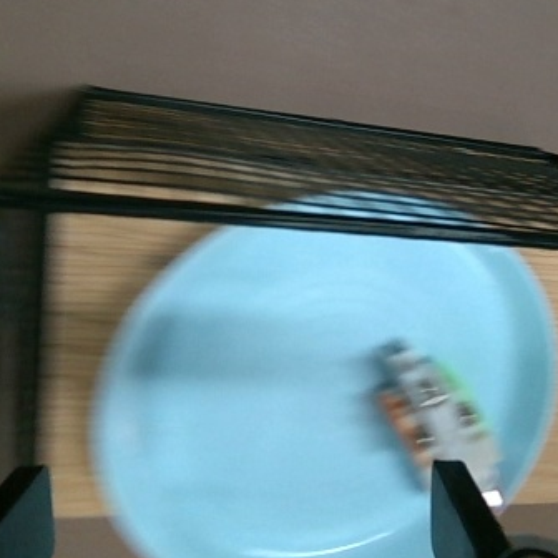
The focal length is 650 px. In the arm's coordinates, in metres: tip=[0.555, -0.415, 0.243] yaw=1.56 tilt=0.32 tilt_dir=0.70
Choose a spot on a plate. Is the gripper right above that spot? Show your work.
Plate: pixel (246, 427)
Going straight down, the gripper lands at: (208, 325)
Error right in the image ≈ 0.014 m
Error up in the image ≈ -0.051 m
Image right, in the arm's axes = (cos(yaw), sin(yaw)) = (cos(1.56), sin(1.56)) = (0.011, 1.000)
Image up, in the arm's axes = (-sin(yaw), cos(yaw)) = (-1.000, 0.011)
Move = error right × image right + error up × image up = 0.014 × (0.011, 1.000) + (-0.051) × (-1.000, 0.011) = (0.051, 0.013) m
Goal = tip + move = (0.555, -0.415) + (0.051, 0.013) = (0.606, -0.402) m
Distance to move = √(0.051² + 0.013²) = 0.053 m
Lined up (within 0.02 m)? 0.053 ≥ 0.02, so no
